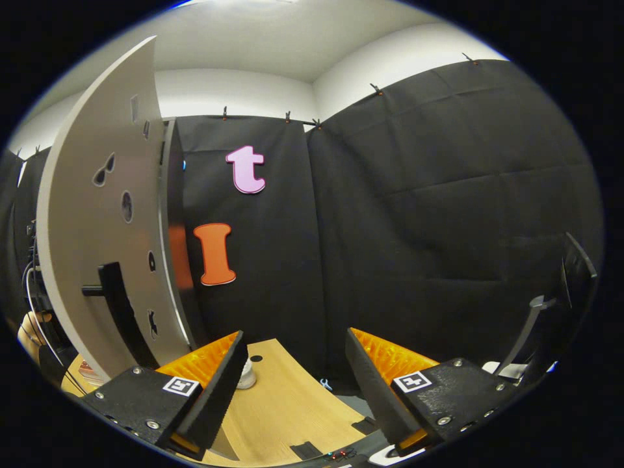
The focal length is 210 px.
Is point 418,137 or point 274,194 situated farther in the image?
point 274,194

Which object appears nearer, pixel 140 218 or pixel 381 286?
pixel 140 218

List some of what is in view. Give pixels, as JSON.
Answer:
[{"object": "cabinet door", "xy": [96, 247]}]

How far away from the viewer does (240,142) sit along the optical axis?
43.7 centimetres

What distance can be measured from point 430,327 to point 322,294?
30.9 centimetres

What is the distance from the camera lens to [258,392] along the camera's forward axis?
0.783 ft

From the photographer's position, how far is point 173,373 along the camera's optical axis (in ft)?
0.199

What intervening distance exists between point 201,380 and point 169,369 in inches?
0.77

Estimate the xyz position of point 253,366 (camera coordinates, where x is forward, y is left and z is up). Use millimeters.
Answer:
(312, 107, -295)

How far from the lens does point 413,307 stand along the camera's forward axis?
33.1 centimetres

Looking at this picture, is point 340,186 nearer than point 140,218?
No

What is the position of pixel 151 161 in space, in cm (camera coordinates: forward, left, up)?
(13.3, 14.2, 7.6)

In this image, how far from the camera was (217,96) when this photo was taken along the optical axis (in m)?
0.611

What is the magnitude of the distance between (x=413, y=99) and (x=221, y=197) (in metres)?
0.455

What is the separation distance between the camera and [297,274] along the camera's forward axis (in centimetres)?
50.2

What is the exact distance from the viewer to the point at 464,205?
0.789ft

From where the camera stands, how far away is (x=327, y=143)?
0.508 m

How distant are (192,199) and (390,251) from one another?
0.422 meters
